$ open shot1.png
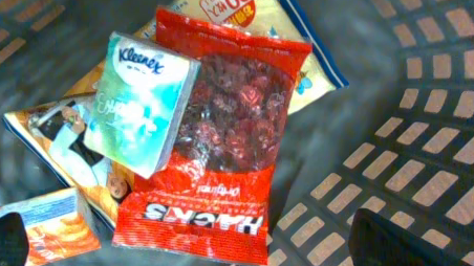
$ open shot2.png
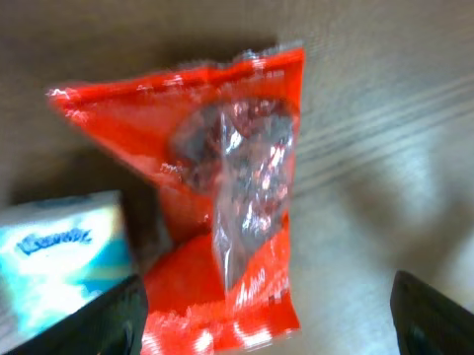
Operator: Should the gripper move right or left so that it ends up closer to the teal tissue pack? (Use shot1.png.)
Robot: left
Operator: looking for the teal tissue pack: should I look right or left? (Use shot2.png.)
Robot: left
